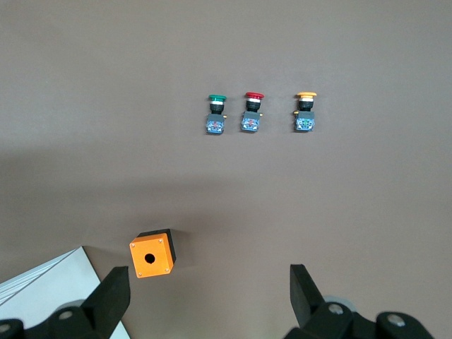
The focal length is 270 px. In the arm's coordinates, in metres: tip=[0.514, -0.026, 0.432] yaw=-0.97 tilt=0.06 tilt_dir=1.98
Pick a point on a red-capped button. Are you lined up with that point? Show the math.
Red-capped button: at (251, 94)
Where the gripper would land: (232, 176)
Offset right in the image ≈ 0.042 m
Offset up in the image ≈ 0.170 m
Image right, in the arm's axes = (cos(yaw), sin(yaw)) = (cos(-0.97), sin(-0.97)) = (0.565, -0.825)
Image up, in the arm's axes = (-sin(yaw), cos(yaw)) = (0.825, 0.565)
Move = offset right × image right + offset up × image up = 0.042 × (0.565, -0.825) + 0.170 × (0.825, 0.565) = (0.164, 0.061) m
New position = tip + move = (0.514, -0.026) + (0.164, 0.061) = (0.678, 0.035) m
Distance to move = √(0.164² + 0.061²) = 0.175 m
Lined up (within 0.02 m)? 0.175 ≥ 0.02, so no
